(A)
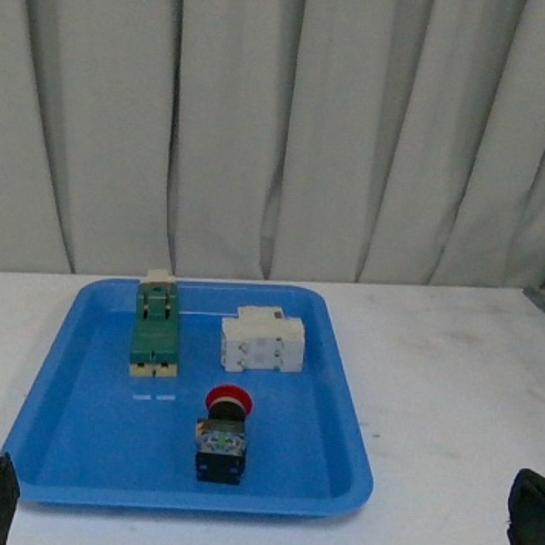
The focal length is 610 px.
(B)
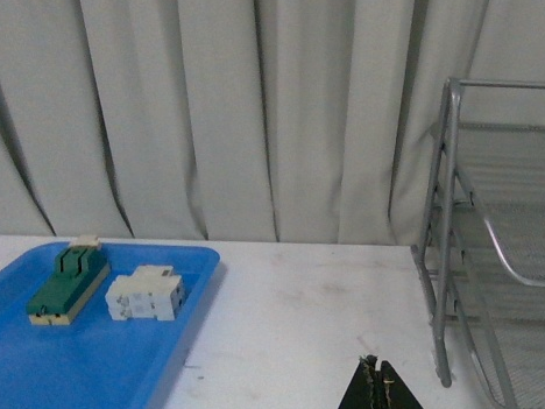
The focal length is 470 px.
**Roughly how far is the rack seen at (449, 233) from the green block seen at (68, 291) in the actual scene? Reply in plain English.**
The green block seen at (68, 291) lies at a distance from the rack seen at (449, 233) of about 16.8 inches.

